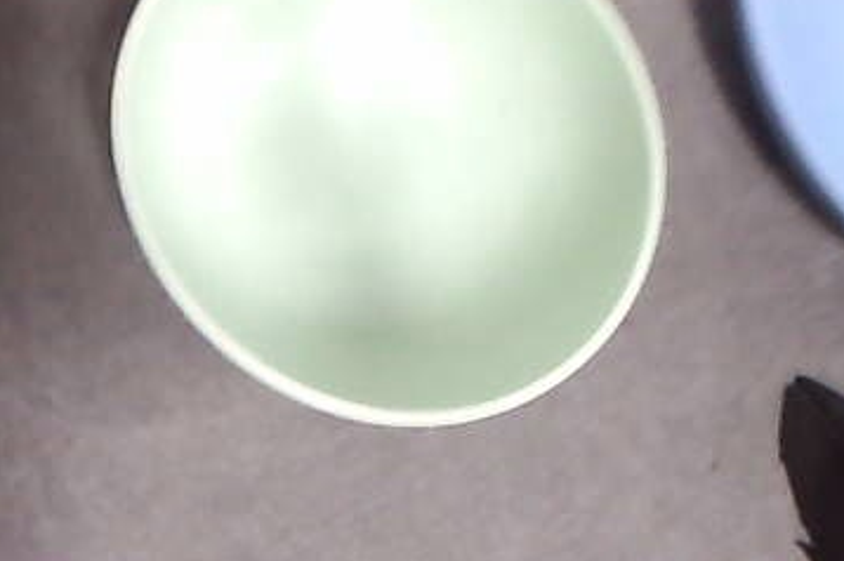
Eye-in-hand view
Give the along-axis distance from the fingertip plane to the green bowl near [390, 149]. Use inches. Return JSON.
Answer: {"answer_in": 7.3}
